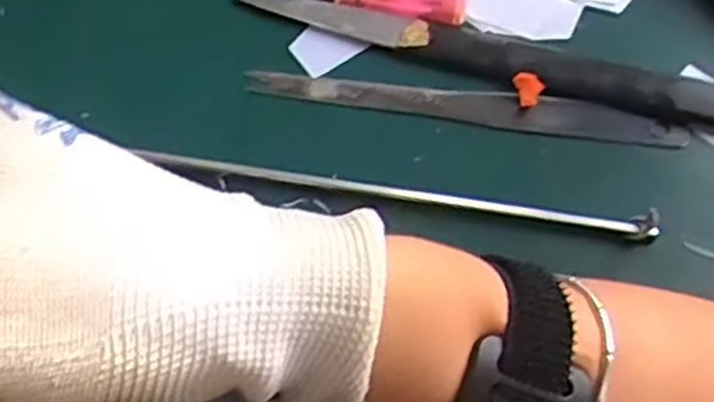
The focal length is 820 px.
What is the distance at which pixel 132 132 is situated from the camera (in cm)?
39.5

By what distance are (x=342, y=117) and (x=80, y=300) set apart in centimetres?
24.9

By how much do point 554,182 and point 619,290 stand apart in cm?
14.3

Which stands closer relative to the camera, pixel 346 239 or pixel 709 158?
pixel 346 239

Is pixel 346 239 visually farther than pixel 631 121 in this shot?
No

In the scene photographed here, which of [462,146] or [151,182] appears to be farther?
[462,146]

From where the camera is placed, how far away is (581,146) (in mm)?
372

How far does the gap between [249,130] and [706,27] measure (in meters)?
0.236

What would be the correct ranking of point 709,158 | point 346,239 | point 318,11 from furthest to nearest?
point 318,11 > point 709,158 > point 346,239

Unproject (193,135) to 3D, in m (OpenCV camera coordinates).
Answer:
(-0.078, -0.031, 0.391)

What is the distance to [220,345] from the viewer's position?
172 mm

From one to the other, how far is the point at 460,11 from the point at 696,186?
14.1 centimetres

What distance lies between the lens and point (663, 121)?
379 mm

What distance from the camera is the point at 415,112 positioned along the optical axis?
392mm

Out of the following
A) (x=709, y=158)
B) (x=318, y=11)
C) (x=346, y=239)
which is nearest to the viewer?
(x=346, y=239)

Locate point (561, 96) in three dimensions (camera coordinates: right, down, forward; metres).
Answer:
(0.098, -0.050, 0.385)

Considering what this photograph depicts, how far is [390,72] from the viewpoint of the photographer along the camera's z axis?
0.399m

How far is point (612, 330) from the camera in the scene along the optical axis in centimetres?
21.7

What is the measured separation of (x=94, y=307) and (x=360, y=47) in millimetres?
270

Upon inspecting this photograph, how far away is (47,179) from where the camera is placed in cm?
16.8

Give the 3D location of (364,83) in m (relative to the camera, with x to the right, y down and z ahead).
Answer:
(0.004, -0.057, 0.398)

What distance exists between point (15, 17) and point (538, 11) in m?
0.270

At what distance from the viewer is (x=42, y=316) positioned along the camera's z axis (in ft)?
0.496
